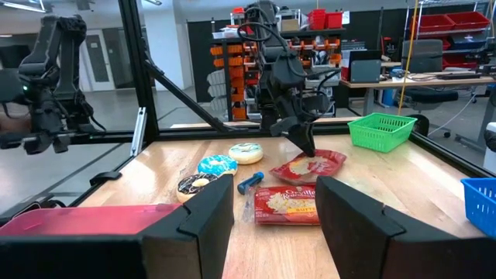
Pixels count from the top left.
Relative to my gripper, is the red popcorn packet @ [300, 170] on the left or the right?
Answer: right
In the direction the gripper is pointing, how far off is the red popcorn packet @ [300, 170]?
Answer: 0.356 m
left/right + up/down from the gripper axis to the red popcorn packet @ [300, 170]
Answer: right by 0.092 m, then down by 0.179 m
